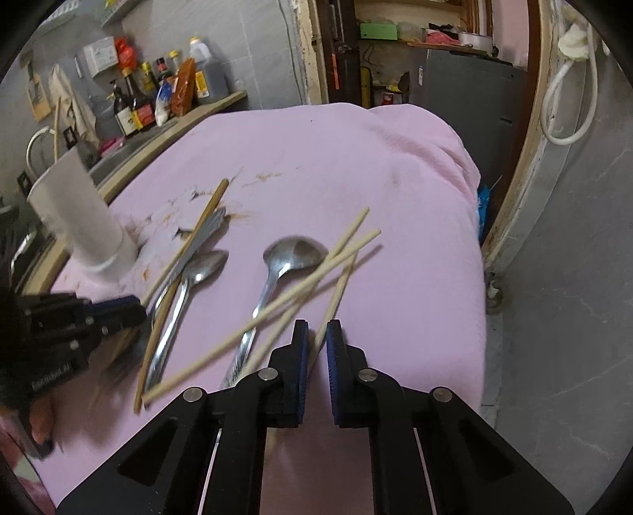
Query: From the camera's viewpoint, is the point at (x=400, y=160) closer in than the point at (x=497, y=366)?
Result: yep
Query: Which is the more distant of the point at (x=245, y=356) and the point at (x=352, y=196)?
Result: The farther one is the point at (x=352, y=196).
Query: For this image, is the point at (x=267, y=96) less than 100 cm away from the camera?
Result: yep
